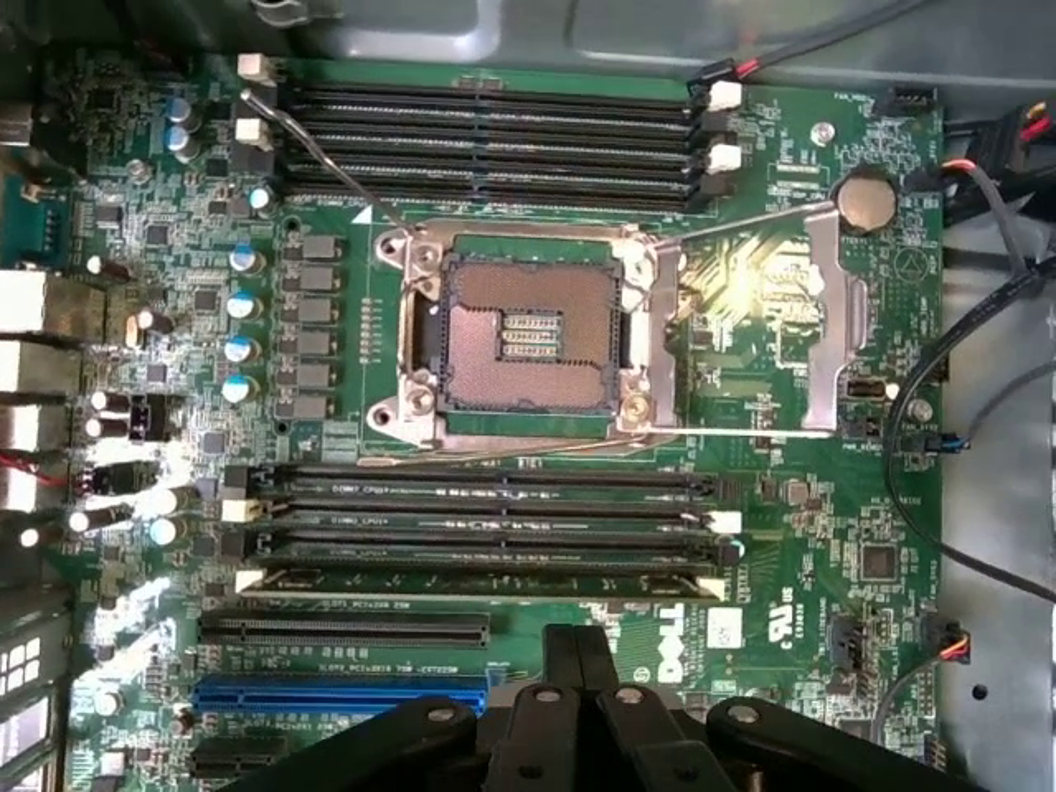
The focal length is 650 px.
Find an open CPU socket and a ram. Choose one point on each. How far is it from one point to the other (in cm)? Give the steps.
Open CPU socket: pixel (513, 340), depth: about 21.5 cm
Ram: pixel (489, 583), depth: about 19.7 cm
Difference in the image plane: about 7.6 cm
Depth difference = 21.5 - 19.7 = 1.8 cm
Straight-line distance = sqrt(difference in the image plane^2 + depth difference^2) = sqrt(7.6^2 + 1.8^2) = 7.8 cm
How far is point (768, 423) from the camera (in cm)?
21.9
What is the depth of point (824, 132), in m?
0.223
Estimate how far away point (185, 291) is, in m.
0.210
